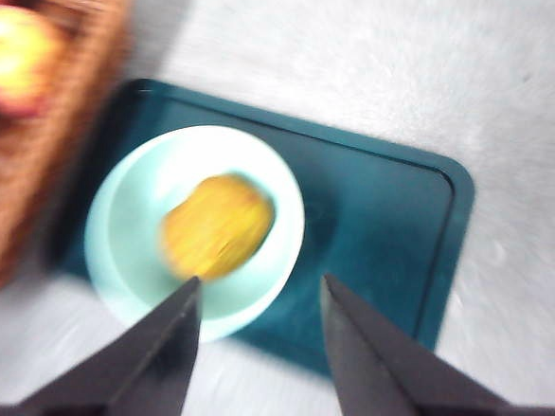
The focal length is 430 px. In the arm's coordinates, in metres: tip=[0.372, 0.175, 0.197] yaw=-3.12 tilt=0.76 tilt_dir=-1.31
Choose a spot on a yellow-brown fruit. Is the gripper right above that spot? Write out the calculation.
Yellow-brown fruit: at (216, 226)
Going straight down, the gripper lands at: (312, 324)
Gap right in the picture ≈ -0.050 m
Gap up in the picture ≈ 0.051 m
Picture right, in the arm's axes = (cos(yaw), sin(yaw)) = (cos(-3.12), sin(-3.12)) = (-1.000, -0.022)
Picture up, in the arm's axes = (-sin(yaw), cos(yaw)) = (0.022, -1.000)
Move = gap right × picture right + gap up × picture up = -0.050 × (-1.000, -0.022) + 0.051 × (0.022, -1.000) = (0.051, -0.050) m
Goal = tip + move = (0.372, 0.175) + (0.051, -0.050) = (0.423, 0.125) m
Distance to move = √(0.051² + (-0.050)²) = 0.071 m
Lined up (within 0.02 m)? 0.071 ≥ 0.02, so no
